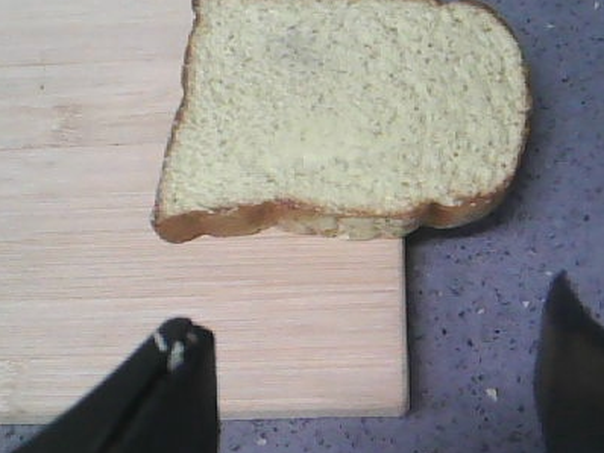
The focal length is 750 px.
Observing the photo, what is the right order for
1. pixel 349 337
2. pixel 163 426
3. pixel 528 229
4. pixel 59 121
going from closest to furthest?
pixel 163 426, pixel 349 337, pixel 528 229, pixel 59 121

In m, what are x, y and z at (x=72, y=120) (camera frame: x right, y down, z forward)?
(-0.099, -0.046, 0.329)

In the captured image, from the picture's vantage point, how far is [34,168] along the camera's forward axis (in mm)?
320

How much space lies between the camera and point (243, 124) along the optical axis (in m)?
0.294

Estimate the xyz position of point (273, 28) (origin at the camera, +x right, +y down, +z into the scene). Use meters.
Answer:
(-0.012, -0.084, 0.313)

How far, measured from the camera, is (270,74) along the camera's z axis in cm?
30.2

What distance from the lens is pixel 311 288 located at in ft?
0.918

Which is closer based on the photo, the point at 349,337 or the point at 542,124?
the point at 349,337

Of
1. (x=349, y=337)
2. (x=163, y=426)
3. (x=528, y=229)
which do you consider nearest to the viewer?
(x=163, y=426)

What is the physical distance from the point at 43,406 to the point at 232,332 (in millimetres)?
69

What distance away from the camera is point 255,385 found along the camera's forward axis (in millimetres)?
266

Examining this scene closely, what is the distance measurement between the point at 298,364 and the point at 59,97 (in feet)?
0.535

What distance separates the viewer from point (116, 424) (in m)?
0.086

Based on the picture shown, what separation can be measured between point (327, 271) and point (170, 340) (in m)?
0.178

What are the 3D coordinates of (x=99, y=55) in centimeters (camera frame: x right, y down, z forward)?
(-9.2, -7.8, 34.3)

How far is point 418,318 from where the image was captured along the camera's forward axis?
281 mm

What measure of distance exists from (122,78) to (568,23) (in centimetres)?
20.4

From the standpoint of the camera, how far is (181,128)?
29.8cm

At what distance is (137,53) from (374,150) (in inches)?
5.07

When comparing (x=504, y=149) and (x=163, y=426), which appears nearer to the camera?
(x=163, y=426)

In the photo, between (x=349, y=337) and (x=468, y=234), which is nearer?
(x=349, y=337)

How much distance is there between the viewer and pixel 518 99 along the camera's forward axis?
11.05 inches

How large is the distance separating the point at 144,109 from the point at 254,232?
0.080m
